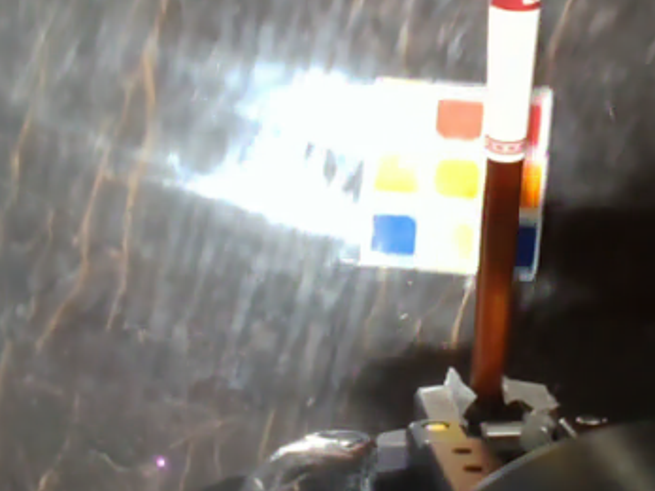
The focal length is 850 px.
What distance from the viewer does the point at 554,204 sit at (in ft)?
1.031

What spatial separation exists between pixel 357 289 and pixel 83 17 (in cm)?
14.7

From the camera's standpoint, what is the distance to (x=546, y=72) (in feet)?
1.023

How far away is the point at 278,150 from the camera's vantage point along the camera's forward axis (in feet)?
1.057

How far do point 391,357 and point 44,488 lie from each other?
0.145 meters

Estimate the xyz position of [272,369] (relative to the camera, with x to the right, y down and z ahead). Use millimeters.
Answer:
(-21, 47, 328)

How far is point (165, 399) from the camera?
1.089 feet

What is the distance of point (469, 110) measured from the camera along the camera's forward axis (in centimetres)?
26.0

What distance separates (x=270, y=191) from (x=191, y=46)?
63 millimetres

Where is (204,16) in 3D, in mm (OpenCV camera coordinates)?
(-46, -87, 321)

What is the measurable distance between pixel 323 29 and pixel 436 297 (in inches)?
4.29

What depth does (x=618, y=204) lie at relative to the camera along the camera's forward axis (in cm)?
31.2

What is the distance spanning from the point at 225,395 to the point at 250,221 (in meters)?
0.067

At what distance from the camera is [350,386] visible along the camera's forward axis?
325 mm

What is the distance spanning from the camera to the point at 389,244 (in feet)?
0.869

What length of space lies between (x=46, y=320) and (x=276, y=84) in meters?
0.128

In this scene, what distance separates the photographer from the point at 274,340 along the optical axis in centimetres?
32.7

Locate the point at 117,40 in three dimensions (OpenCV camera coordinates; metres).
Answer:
(-0.080, -0.078, 0.325)
